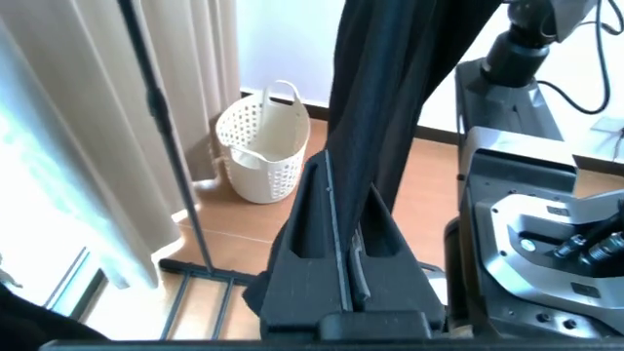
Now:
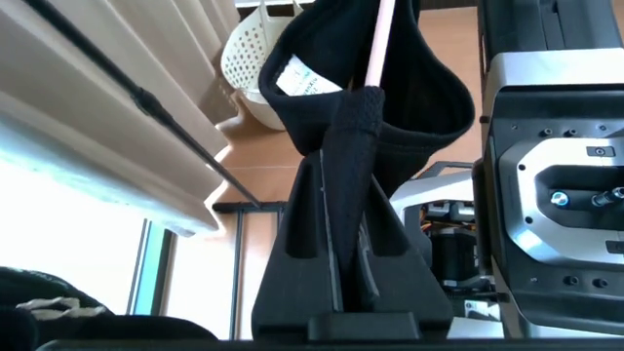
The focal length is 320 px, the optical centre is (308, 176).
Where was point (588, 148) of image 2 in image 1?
[548, 207]
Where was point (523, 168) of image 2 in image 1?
[496, 211]
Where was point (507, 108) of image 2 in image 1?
[481, 168]
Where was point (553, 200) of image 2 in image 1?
[522, 245]
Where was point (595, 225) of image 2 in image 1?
[560, 269]
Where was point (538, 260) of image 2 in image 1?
[513, 293]
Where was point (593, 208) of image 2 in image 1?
[556, 257]
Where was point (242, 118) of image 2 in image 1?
[218, 183]
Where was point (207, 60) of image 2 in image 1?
[206, 117]
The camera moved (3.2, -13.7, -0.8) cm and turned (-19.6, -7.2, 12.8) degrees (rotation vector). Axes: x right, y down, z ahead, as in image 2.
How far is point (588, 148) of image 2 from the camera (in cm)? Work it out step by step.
Same point in image 1: (548, 207)
Lens distortion: small
Without the rotation = (548, 207) rotated by (19.6, 7.2, -12.8) degrees = (623, 23)
Disparity in y = 23 - 148 = -125 px
Pixels from centre = 23 - 176 = -153 px
Depth = (focal length × move down - pixels from centre × move ahead) / disparity = (320 × (-13.7) - (-153) × (-0.8)) / (-125) = (-4384 - 122.4) / (-125) = -4506.4 / (-125) = 36.1 cm
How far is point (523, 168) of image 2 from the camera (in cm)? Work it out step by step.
Same point in image 1: (496, 211)
Lens distortion: small
Without the rotation = (496, 211) rotated by (19.6, 7.2, -12.8) degrees = (556, 44)
Disparity in y = 44 - 168 = -124 px
Pixels from centre = 44 - 176 = -132 px
Depth = (focal length × move down - pixels from centre × move ahead) / disparity = (320 × (-13.7) - (-132) × (-0.8)) / (-124) = (-4384 - 105.6) / (-124) = -4489.6 / (-124) = 36.2 cm
